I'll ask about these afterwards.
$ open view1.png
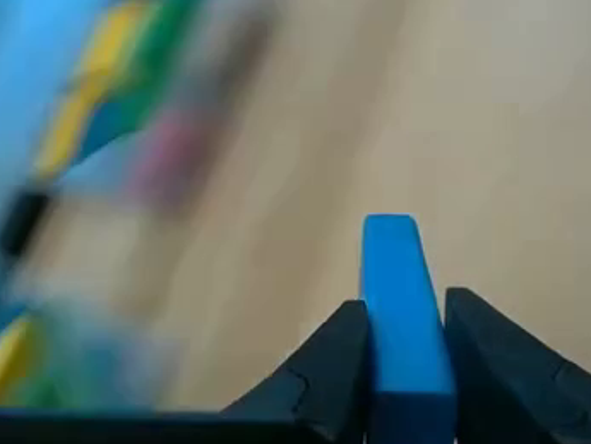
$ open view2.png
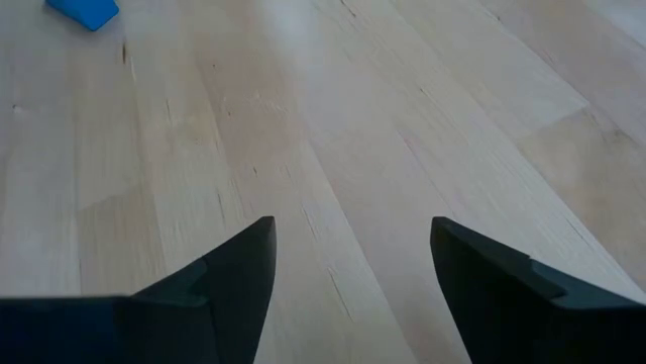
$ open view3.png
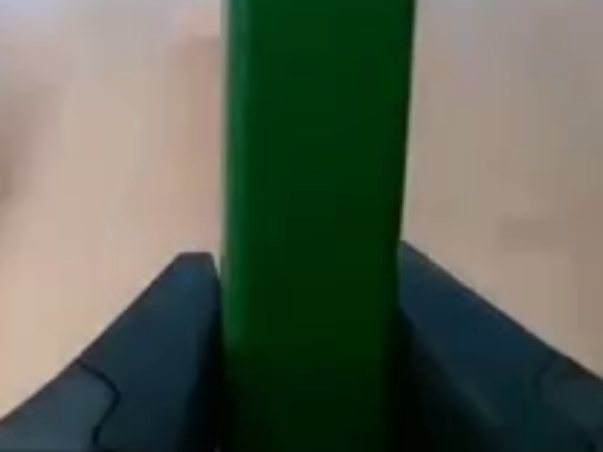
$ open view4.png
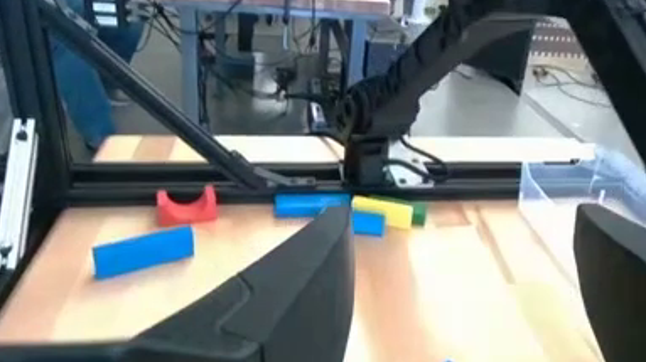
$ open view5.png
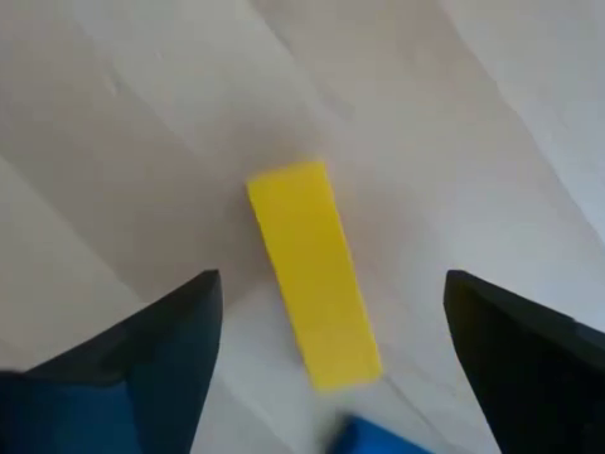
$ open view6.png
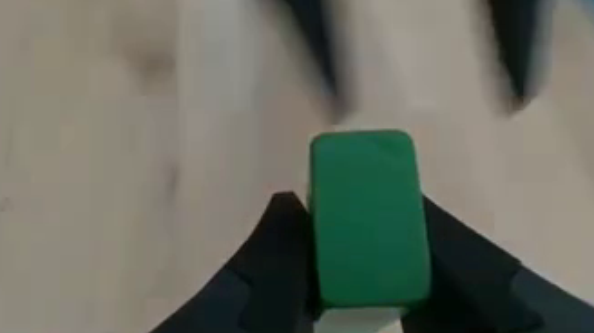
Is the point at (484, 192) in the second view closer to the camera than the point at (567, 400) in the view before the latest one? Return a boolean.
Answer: false
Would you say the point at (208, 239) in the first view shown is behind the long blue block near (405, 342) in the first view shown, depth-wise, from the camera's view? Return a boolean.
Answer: true
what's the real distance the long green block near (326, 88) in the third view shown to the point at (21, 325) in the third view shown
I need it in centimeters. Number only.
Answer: 26.2
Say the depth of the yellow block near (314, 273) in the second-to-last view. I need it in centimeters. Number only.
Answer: 12.4
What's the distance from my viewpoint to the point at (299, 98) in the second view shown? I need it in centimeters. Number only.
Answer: 20.0
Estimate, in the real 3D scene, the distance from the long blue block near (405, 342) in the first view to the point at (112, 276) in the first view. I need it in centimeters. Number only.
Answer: 31.3
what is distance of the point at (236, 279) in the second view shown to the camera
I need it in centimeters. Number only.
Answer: 6.9
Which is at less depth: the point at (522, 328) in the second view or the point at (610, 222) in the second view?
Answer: point at (522, 328) in the second view
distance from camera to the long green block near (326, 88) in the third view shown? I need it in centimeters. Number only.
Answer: 7.7
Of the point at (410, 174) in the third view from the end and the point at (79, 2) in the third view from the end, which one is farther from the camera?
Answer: point at (79, 2) in the third view from the end
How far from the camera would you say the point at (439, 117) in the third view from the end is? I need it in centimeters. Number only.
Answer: 310.5
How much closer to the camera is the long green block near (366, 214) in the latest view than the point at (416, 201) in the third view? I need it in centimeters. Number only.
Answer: 26.9
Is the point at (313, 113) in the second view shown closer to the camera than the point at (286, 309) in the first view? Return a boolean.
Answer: true
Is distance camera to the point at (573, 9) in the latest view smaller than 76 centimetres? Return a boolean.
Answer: true
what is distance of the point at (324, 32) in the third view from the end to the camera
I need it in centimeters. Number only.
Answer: 288.8
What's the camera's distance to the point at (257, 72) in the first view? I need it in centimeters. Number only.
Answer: 37.5
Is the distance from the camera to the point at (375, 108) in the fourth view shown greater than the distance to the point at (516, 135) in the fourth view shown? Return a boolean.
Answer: false
